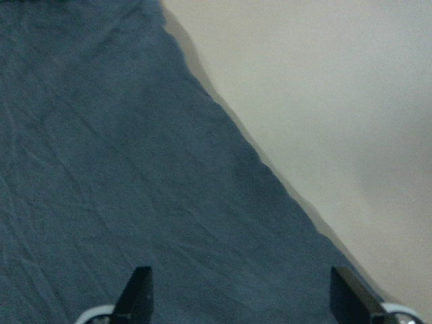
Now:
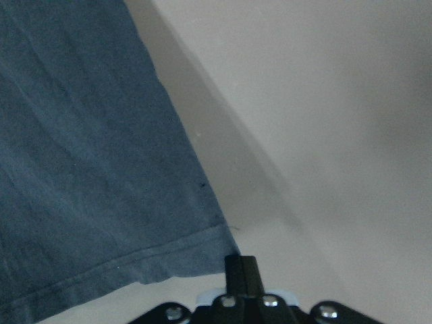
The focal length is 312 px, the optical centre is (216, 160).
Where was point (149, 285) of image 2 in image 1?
out of view
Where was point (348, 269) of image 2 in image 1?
out of view
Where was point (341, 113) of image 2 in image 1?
out of view
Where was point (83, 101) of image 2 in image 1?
out of view
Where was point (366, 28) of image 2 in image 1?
out of view
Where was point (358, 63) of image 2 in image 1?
out of view
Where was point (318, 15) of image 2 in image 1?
out of view
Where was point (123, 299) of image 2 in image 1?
out of view
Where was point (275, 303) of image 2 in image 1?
on the gripper
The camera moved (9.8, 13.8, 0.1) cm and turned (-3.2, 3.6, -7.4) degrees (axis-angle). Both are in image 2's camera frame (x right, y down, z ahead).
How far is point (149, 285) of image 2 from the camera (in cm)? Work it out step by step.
In image 1: out of view, so can't triangulate
Depth by eye ≈ 20.2 cm
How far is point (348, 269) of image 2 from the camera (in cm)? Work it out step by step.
In image 1: out of view, so can't triangulate
Depth by eye ≈ 18.9 cm
